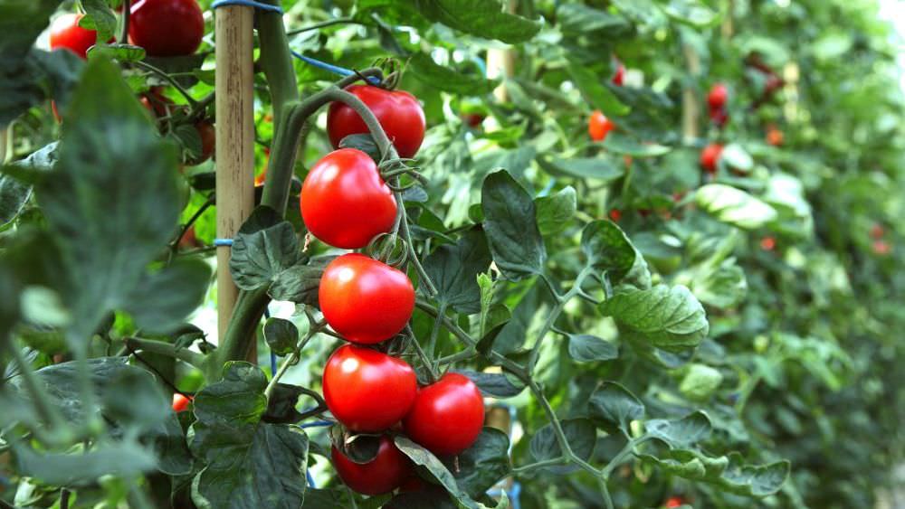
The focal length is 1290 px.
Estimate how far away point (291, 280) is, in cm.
85.4
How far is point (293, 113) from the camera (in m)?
0.912
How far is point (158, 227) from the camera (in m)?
0.604
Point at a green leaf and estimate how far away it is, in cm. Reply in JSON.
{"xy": [109, 195], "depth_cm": 59.9}
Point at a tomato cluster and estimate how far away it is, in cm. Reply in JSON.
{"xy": [376, 306], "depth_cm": 81.5}
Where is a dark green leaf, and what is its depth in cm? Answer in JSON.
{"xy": [511, 227], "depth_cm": 95.7}
